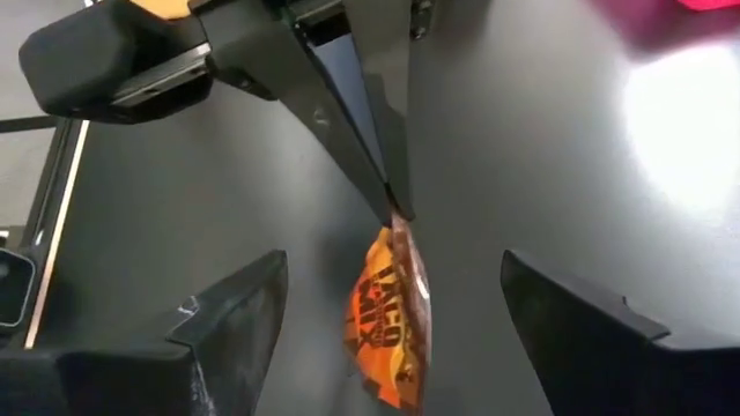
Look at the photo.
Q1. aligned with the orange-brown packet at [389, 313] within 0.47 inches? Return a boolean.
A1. false

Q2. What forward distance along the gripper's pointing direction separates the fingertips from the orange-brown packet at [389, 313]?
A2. 1.9 centimeters more.

